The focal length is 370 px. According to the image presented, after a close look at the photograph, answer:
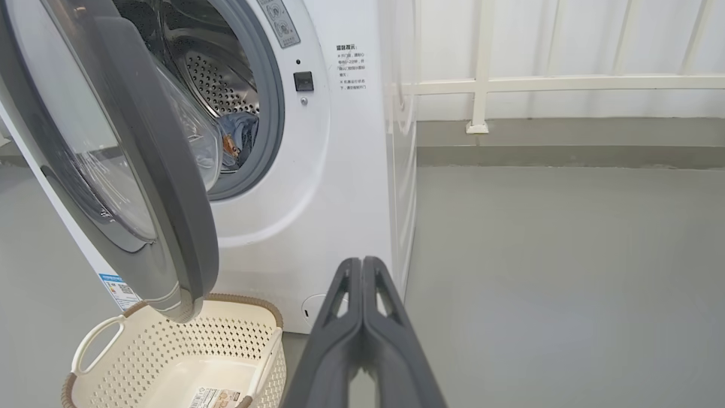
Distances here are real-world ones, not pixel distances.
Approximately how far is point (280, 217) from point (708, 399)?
0.627m

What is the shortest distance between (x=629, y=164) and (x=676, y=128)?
0.205 meters

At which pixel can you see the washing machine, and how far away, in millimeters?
(334,185), 457 millimeters

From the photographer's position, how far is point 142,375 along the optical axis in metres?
0.580

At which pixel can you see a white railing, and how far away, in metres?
(583, 82), 1.077 metres

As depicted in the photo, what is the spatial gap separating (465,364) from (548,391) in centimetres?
11.6

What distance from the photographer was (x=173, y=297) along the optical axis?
316 mm

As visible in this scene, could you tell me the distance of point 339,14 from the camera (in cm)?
35.6

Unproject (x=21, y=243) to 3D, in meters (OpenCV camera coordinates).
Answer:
(-1.016, 0.116, 1.027)

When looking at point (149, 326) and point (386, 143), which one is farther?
point (149, 326)

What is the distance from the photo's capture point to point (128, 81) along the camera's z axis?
20.5cm

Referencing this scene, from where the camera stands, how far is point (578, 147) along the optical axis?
1.079 metres

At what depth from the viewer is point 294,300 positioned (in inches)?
23.00

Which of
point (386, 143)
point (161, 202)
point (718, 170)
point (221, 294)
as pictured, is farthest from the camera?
point (718, 170)

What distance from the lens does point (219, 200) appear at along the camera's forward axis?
53.8cm

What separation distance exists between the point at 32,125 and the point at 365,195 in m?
0.454

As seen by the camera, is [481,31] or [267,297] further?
[481,31]

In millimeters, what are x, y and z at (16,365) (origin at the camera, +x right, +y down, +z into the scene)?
(-657, 308, 647)

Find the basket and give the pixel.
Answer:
[176,382]

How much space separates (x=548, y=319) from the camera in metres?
0.624
